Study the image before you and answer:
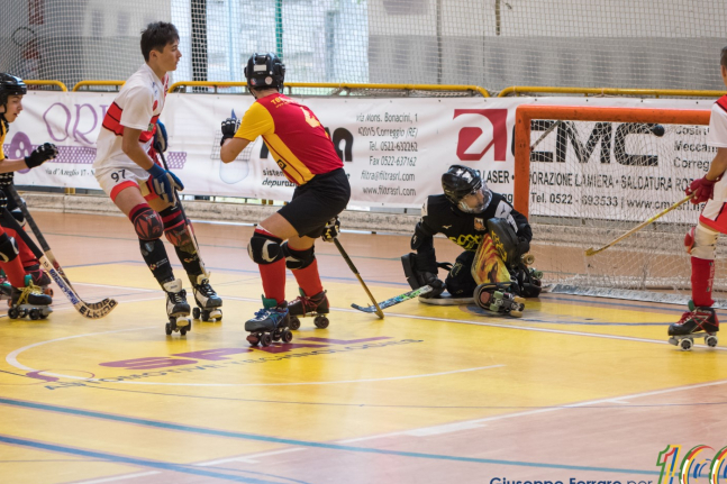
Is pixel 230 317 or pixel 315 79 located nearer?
pixel 230 317

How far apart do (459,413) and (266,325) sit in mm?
3070

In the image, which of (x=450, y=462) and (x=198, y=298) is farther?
(x=198, y=298)

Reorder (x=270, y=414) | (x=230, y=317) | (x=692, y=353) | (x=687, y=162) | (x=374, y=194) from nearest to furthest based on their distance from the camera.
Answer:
1. (x=270, y=414)
2. (x=692, y=353)
3. (x=230, y=317)
4. (x=687, y=162)
5. (x=374, y=194)

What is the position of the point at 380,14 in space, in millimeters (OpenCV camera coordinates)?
(210, -2848, 25915)

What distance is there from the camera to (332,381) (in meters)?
10.2

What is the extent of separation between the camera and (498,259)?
47.2 feet

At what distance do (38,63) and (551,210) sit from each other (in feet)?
41.0

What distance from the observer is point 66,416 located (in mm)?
8906

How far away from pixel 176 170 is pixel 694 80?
21.9ft

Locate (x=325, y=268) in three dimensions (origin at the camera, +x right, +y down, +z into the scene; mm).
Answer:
(-335, 237, 18237)

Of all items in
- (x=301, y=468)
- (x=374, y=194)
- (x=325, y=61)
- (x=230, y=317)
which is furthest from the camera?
(x=325, y=61)

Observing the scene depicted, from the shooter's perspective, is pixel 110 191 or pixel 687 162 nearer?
pixel 110 191

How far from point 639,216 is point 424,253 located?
9.24 feet

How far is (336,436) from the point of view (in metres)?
8.22

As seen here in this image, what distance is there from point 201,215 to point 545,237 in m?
6.88

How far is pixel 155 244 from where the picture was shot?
12806 millimetres

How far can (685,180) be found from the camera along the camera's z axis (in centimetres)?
1782

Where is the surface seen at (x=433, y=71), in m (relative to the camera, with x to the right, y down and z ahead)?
(0.85, -2.08, 25.30)

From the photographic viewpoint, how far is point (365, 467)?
736 cm

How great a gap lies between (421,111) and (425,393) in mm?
12453

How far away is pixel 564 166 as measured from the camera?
1947 cm

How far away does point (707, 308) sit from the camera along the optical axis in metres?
11.7
